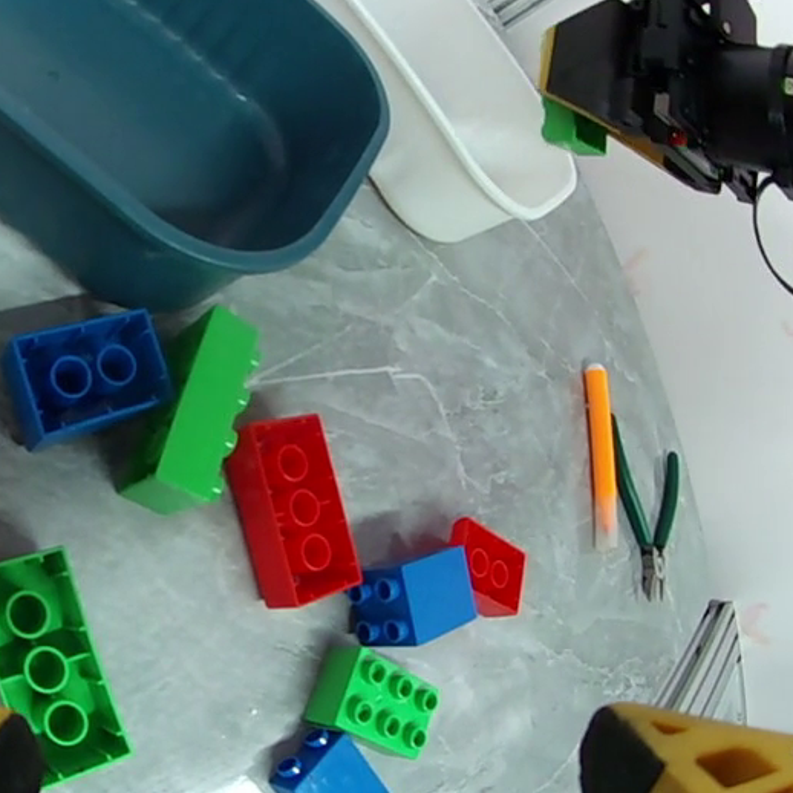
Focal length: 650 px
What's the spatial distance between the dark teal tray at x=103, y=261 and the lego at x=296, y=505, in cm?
10.7
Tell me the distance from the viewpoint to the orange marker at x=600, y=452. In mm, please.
404
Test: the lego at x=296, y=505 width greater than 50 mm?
Nope.
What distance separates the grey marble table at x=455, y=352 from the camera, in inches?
13.3
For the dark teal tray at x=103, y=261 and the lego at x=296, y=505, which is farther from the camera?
lego
